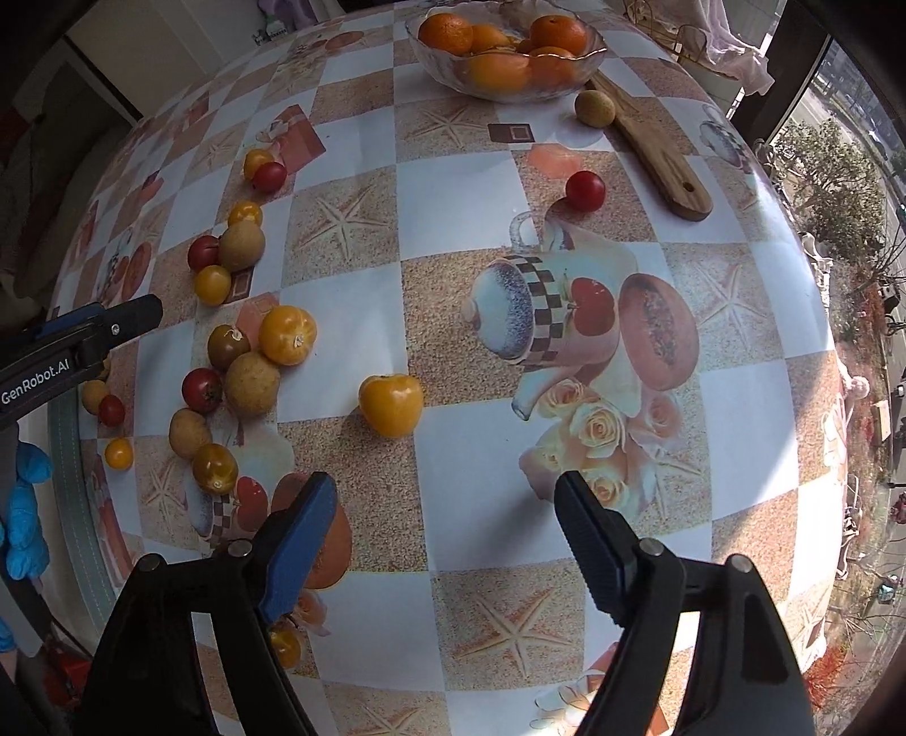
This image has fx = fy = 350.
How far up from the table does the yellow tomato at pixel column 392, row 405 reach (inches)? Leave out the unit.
0.8
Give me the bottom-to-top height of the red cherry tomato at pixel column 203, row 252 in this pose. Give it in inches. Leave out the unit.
0.8
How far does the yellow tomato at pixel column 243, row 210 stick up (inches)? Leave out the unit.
0.7
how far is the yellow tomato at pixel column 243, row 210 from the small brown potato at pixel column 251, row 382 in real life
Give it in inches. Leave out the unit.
4.1
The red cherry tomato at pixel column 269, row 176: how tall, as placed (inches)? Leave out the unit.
0.6
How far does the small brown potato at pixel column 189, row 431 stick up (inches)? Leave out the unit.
0.8
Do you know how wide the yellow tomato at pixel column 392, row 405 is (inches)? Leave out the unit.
0.9
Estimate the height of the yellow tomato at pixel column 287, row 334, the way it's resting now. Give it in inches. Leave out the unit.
0.8
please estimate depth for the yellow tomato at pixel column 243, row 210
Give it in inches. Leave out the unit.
5.9
